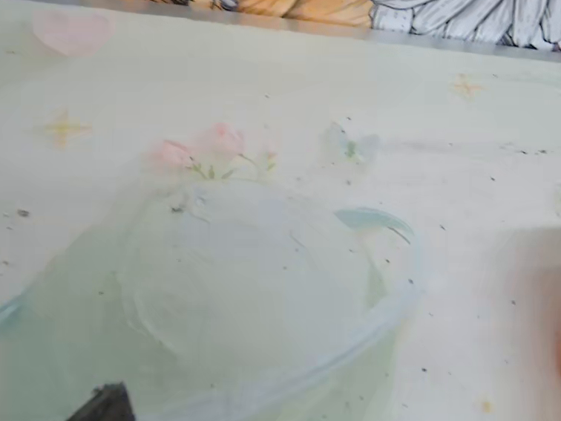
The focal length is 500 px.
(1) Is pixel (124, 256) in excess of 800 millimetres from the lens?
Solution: No.
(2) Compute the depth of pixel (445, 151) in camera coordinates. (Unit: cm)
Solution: 38.8
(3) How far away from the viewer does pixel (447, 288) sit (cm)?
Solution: 32.1
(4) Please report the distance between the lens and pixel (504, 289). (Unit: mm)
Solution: 324
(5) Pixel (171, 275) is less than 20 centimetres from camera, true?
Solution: No.
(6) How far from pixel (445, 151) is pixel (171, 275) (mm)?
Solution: 221
